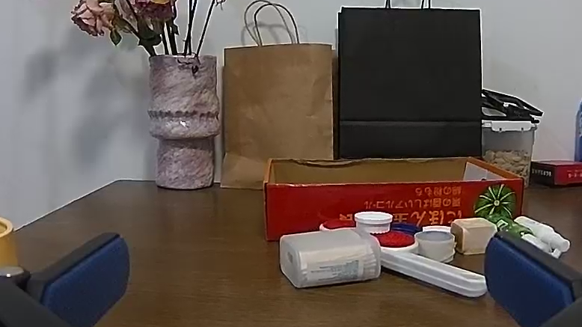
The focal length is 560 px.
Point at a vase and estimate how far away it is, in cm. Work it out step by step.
Pixel: (184, 98)
Edge pixels: (149, 122), (220, 122)
Apparent span = 220 − 149 = 71 px
Real span ≈ 12.6 cm
Distance from the camera = focal length × real span / apparent span = 560 × 12.6 / 71 = 99.4 cm
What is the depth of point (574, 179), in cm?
94.9
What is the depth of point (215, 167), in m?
1.036
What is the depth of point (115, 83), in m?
1.080
